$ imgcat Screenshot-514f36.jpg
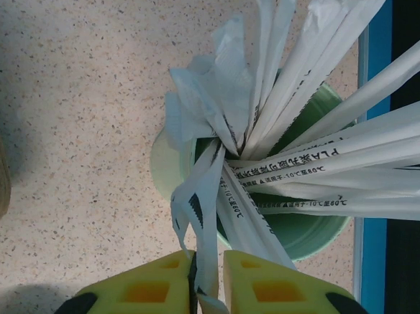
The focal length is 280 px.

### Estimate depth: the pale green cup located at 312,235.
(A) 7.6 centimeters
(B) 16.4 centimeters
B

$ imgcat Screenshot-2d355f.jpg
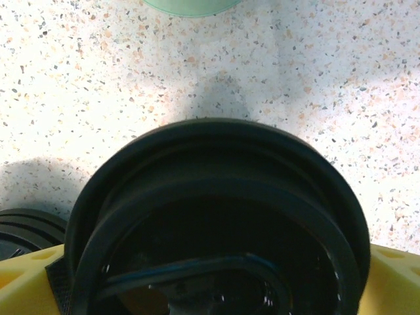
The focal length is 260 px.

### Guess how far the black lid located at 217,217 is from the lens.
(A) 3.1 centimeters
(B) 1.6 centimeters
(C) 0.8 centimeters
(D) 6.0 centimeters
D

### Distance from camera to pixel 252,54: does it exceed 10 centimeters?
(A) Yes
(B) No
A

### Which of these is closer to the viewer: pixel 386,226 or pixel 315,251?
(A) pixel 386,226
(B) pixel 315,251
B

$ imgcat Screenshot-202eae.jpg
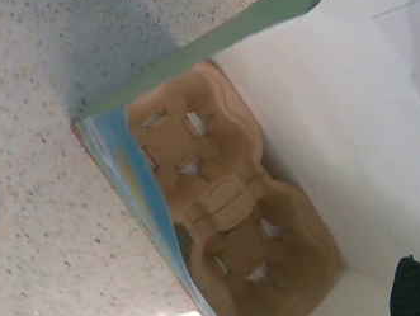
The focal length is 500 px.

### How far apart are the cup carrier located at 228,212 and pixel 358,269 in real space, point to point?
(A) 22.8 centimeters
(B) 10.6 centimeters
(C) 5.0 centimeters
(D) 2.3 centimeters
B

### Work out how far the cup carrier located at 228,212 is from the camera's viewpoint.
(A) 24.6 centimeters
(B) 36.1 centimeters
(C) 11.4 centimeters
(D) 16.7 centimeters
B

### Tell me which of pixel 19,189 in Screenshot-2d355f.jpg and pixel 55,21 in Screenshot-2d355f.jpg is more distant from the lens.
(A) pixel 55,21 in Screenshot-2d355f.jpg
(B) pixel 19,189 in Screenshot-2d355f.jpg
B

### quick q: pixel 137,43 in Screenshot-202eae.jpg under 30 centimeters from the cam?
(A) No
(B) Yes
A

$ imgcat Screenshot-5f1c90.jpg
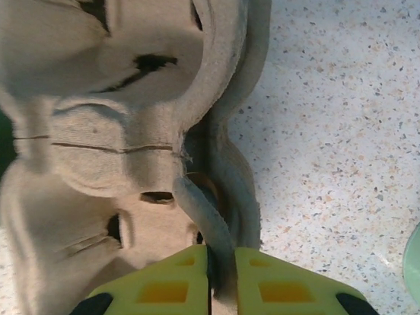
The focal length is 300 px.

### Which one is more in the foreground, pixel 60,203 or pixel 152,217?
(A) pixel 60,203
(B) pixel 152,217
A

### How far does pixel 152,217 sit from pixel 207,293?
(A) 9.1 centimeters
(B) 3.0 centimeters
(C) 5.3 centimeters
A

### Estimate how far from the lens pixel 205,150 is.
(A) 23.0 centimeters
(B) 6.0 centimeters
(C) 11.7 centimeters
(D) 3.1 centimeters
C

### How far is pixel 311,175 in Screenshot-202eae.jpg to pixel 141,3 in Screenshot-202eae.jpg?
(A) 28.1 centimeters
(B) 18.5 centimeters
B

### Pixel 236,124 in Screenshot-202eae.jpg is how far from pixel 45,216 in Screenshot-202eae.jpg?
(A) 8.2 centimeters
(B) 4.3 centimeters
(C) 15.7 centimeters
C

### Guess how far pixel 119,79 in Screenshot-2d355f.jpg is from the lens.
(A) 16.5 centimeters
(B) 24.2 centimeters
A

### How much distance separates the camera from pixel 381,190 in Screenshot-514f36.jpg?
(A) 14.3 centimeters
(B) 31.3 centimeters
A

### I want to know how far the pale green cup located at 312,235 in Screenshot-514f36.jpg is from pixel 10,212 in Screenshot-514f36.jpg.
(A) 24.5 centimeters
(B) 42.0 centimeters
A

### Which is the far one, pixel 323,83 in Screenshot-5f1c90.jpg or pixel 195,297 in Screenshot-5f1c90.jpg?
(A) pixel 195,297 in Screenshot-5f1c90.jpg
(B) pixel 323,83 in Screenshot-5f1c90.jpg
B

